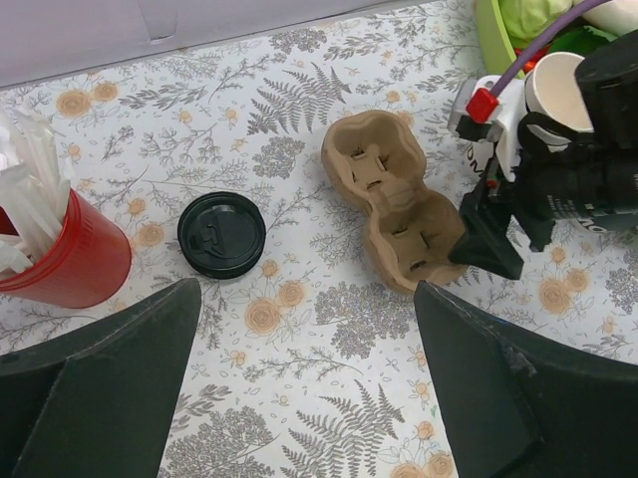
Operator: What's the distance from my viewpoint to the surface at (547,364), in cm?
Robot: 7.2 centimeters
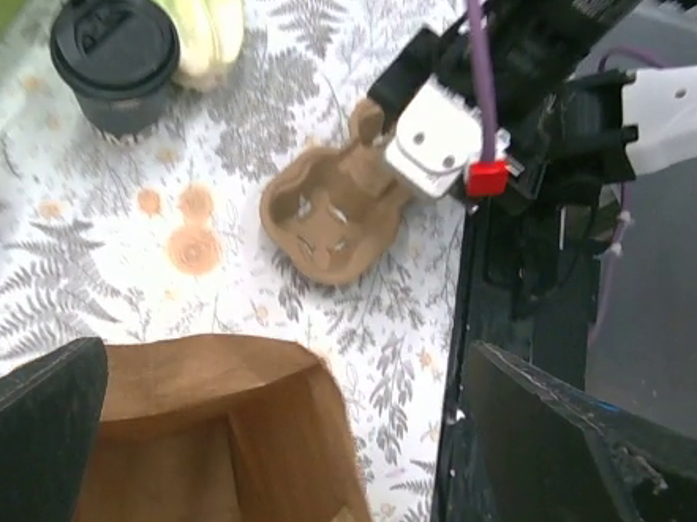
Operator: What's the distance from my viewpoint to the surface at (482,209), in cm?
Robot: 60.0 centimeters
